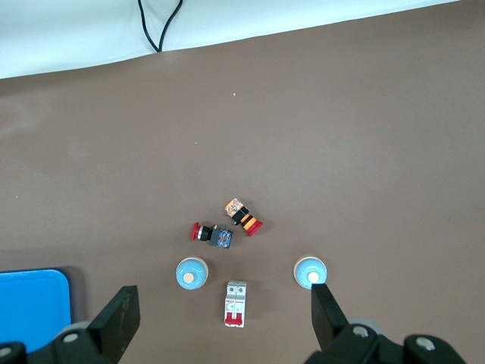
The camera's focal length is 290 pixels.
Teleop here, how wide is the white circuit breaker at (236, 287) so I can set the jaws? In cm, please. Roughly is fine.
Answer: 4 cm
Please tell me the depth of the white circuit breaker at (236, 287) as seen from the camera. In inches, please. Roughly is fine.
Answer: 22 in
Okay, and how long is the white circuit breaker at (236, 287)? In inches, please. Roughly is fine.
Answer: 3 in
